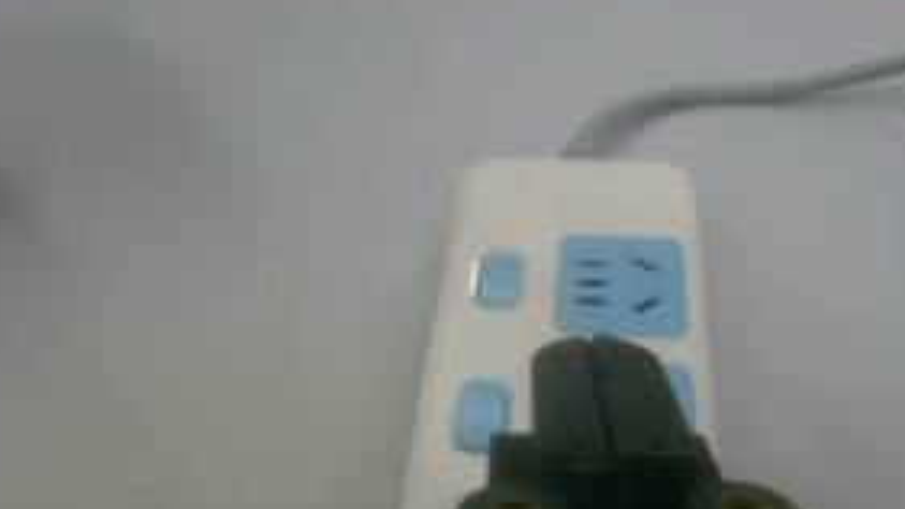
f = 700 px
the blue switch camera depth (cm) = 17
